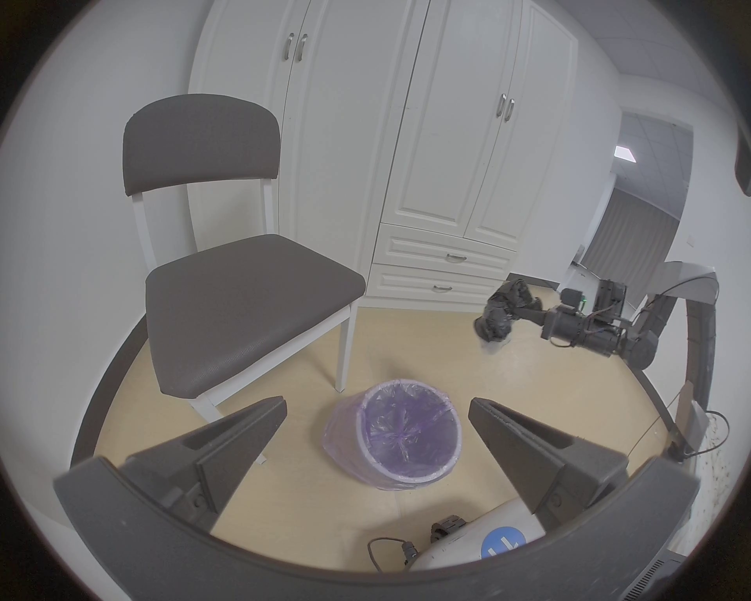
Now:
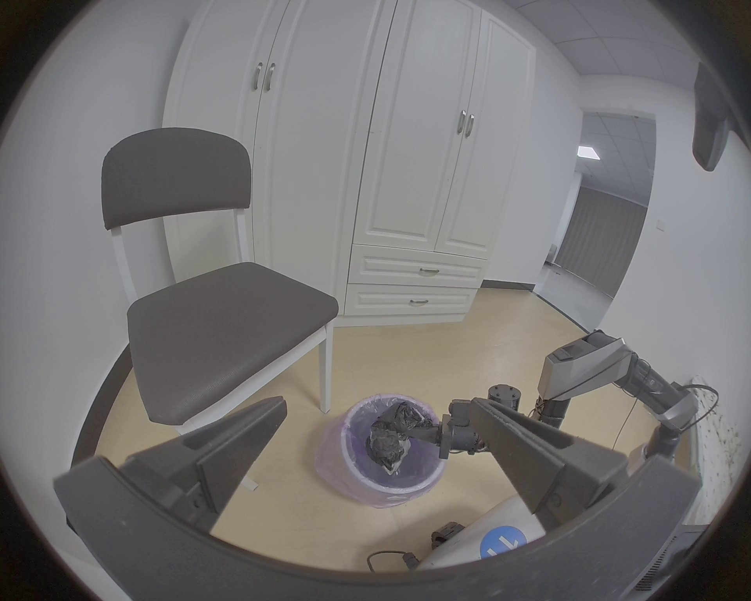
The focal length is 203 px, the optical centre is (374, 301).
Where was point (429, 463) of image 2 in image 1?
[440, 453]
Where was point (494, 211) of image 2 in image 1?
[528, 202]
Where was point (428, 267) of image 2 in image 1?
[455, 253]
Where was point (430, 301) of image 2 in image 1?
[454, 289]
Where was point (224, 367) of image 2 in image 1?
[244, 340]
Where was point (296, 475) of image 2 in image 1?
[305, 452]
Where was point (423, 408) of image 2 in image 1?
[441, 397]
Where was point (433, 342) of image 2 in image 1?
[453, 331]
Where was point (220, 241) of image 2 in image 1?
[245, 213]
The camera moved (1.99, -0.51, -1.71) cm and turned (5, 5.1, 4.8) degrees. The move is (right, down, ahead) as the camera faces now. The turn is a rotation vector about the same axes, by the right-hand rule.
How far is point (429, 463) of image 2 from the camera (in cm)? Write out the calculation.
Match in image 1: (440, 453)
Lens distortion: too large to triangulate
Depth ≈ 35.1 cm
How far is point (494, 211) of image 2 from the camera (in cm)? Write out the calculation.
Match in image 1: (528, 202)
Lens distortion: too large to triangulate
Depth ≈ 90.4 cm
